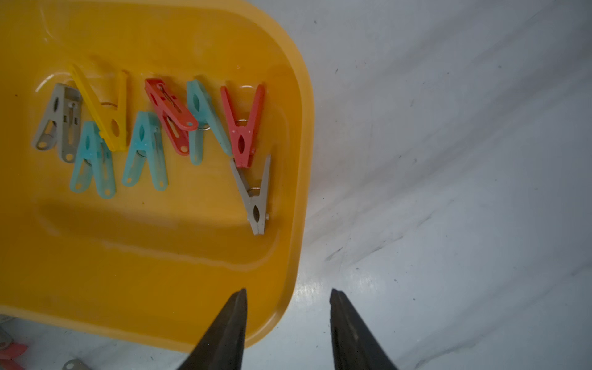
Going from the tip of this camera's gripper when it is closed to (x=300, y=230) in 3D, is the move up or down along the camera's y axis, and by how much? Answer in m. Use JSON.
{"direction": "up", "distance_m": 0.031}

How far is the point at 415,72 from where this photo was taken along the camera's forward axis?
0.15m

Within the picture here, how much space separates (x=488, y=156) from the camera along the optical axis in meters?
0.15

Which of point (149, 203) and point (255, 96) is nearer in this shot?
point (255, 96)

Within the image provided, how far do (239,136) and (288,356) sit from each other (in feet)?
0.57

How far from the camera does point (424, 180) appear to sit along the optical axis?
0.498 ft

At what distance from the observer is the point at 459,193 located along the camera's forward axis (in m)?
0.15

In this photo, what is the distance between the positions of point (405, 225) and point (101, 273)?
22.8 cm

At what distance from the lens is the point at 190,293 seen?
14.7cm

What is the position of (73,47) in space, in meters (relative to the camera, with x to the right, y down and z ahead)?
(-0.148, -0.088, 0.142)

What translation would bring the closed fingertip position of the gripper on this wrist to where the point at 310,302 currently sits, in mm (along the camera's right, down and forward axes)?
(16, 38, 74)

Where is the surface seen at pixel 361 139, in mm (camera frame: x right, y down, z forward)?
(53, -31, 153)

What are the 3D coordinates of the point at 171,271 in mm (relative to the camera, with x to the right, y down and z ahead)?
(-93, 63, 163)

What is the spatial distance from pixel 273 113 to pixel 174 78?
0.08 metres

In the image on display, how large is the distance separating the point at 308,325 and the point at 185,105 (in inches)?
7.42

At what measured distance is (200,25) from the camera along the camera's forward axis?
10.5cm

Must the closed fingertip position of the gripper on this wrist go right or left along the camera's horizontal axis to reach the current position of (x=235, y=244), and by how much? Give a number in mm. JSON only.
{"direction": "left", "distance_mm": 45}

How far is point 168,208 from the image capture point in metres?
0.17

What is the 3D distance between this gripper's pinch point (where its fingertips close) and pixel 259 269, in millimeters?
72

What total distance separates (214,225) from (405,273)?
15.4cm

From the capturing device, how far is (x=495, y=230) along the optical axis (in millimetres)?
151

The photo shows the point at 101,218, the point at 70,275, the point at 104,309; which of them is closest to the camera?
the point at 104,309

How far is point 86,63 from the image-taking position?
6.06 inches

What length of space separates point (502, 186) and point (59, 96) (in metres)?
0.33

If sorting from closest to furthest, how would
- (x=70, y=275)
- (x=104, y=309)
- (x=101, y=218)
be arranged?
1. (x=104, y=309)
2. (x=70, y=275)
3. (x=101, y=218)
